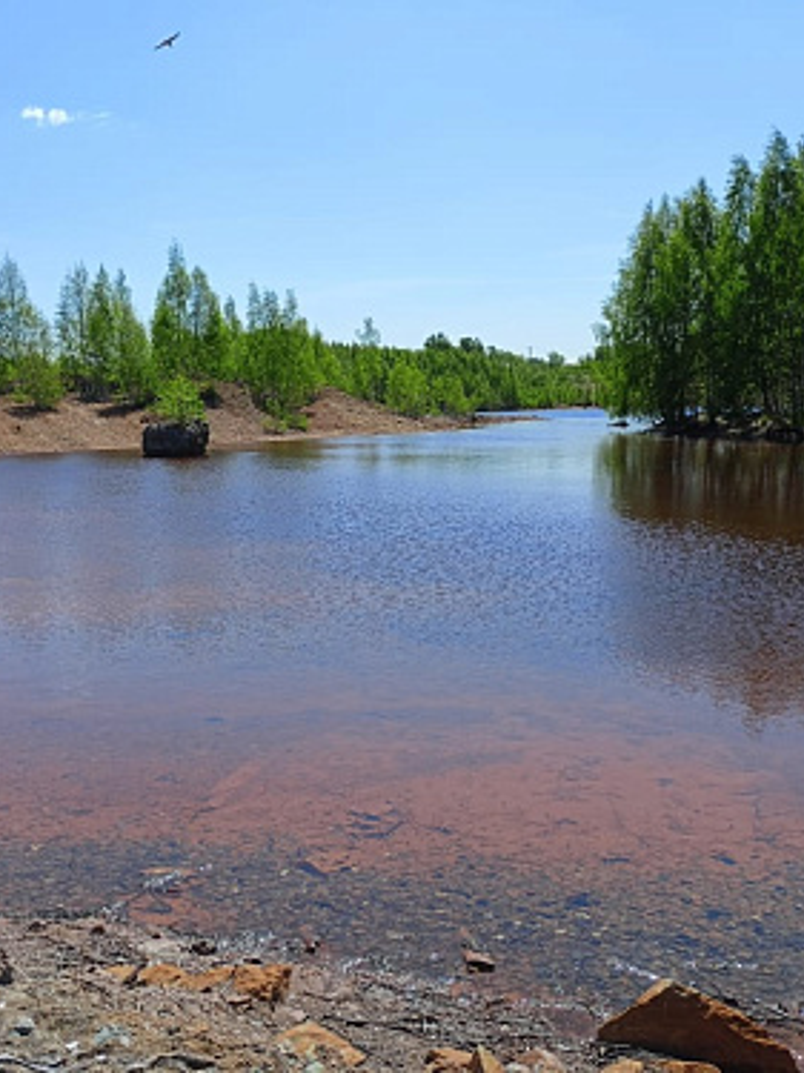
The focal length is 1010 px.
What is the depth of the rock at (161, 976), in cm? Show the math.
Edges: (137, 974), (187, 974)
Actual size ≈ 28.2 cm
Size in the image = 187 - 137 = 50 px
Distance from the camera = focal length * actual size / size in the image = 1010 * 28.2 / 50 = 569.6 cm
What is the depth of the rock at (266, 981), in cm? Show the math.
Edges: (232, 983), (291, 983)
Actual size ≈ 32.5 cm
Size in the image = 291 - 232 = 59 px
Distance from the camera = focal length * actual size / size in the image = 1010 * 32.5 / 59 = 556.4 cm
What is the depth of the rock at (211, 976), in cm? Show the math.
Edges: (189, 984), (234, 971)
Actual size ≈ 26.4 cm
Size in the image = sqrt((234 - 189)^2 + (984 - 971)^2) = 47 px
Distance from the camera = focal length * actual size / size in the image = 1010 * 26.4 / 47 = 567.3 cm
